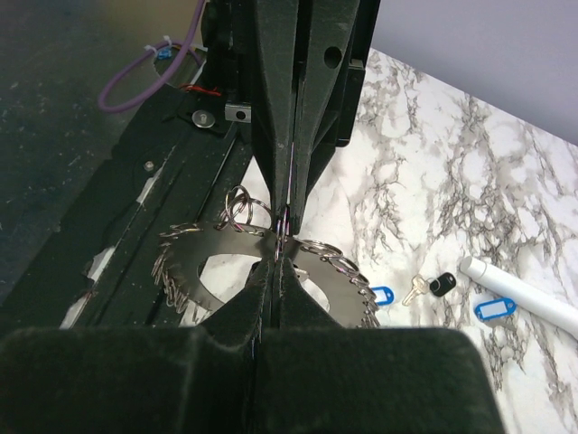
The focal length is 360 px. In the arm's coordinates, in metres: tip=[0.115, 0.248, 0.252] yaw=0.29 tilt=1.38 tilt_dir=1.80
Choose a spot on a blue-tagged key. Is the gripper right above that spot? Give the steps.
Blue-tagged key: pixel (498, 307)
Where the gripper would land: (210, 350)
Error right in the picture ≈ 0.358 m
Error up in the picture ≈ 0.062 m
Picture right, in the arm's axes = (cos(yaw), sin(yaw)) = (cos(0.29), sin(0.29)) = (0.958, 0.286)
Picture up, in the arm's axes = (-sin(yaw), cos(yaw)) = (-0.286, 0.958)
Move = error right × picture right + error up × picture up = 0.358 × (0.958, 0.286) + 0.062 × (-0.286, 0.958) = (0.325, 0.162) m
Target = tip + move = (0.115, 0.248) + (0.325, 0.162) = (0.440, 0.410) m
Distance to move = √(0.325² + 0.162²) = 0.363 m
Lined up (within 0.02 m)? 0.363 ≥ 0.02, so no
